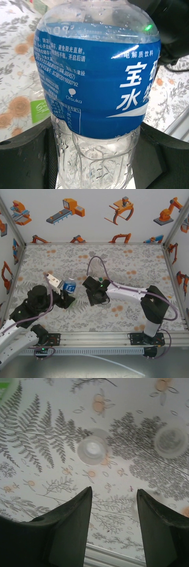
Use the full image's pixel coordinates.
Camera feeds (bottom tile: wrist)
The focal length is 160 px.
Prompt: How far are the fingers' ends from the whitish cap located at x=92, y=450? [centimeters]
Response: 5.7 cm

